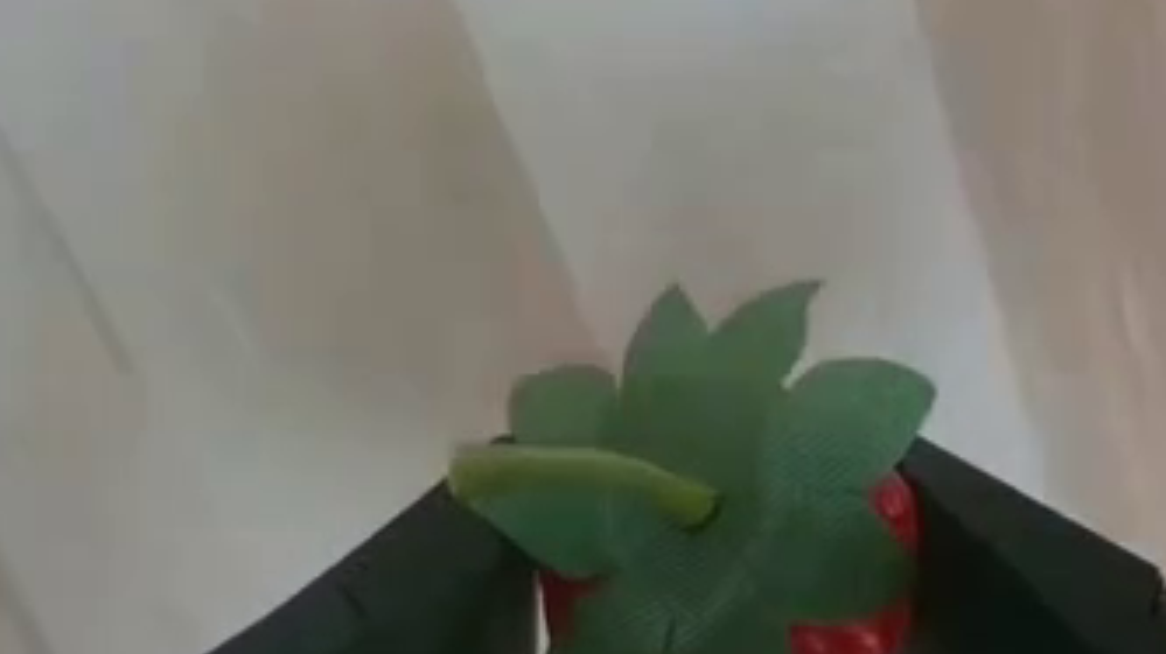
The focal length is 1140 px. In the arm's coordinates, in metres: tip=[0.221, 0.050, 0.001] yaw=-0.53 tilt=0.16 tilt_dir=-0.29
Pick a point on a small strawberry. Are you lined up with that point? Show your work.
Small strawberry: pixel (709, 564)
Spot straight below the gripper: (711, 479)
Offset right in the image ≈ -0.005 m
Offset up in the image ≈ 0.004 m
Image right, in the arm's axes = (cos(yaw), sin(yaw)) = (cos(-0.53), sin(-0.53)) = (0.863, -0.506)
Image up, in the arm's axes = (-sin(yaw), cos(yaw)) = (0.506, 0.863)
Move = offset right * image right + offset up * image up = -0.005 * (0.863, -0.506) + 0.004 * (0.506, 0.863) = (-0.002, 0.006) m
Target = tip + move = (0.221, 0.050) + (-0.002, 0.006) = (0.219, 0.056) m
Length of the move = sqrt((-0.002)^2 + 0.006^2) = 0.006 m
Lined up (within 0.02 m)? 0.006 < 0.02, so yes
